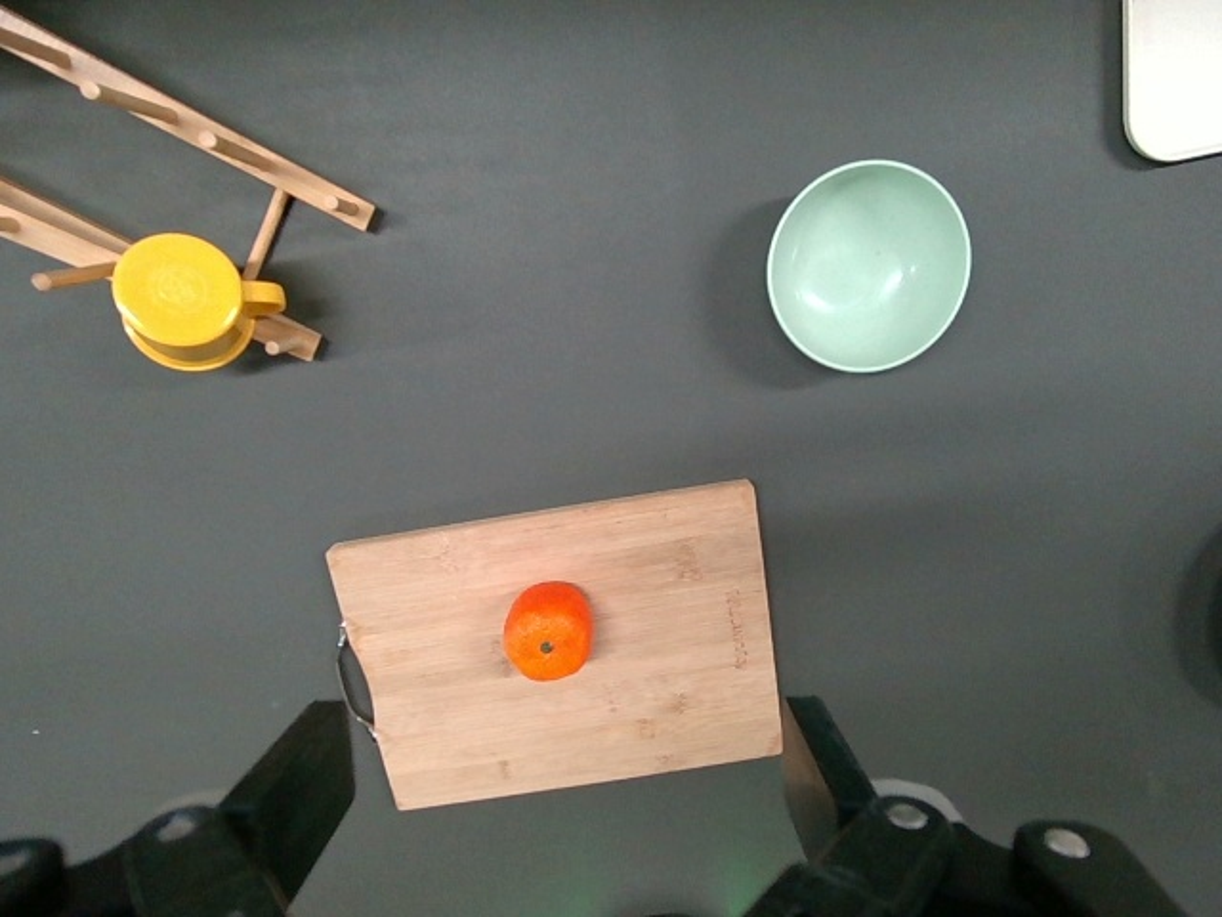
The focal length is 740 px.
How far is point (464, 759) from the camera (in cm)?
61.3
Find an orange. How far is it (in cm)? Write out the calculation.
Location: (548, 621)
Edge pixels: (547, 583), (547, 679)
Size in the image = 679 - 583 = 96 px
True size ~ 6.9 cm
Distance from the camera = focal length * true size / size in the image = 740 * 6.9 / 96 = 53.2 cm
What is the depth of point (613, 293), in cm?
53.5
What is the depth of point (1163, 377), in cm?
56.0
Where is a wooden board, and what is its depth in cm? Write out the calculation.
Location: (673, 692)
Edge pixels: (368, 677), (768, 616)
Size in the image = sqrt((768 - 368)**2 + (677 - 616)**2) = 405 px
True size ~ 32.4 cm
Distance from the camera = focal length * true size / size in the image = 740 * 32.4 / 405 = 59.2 cm
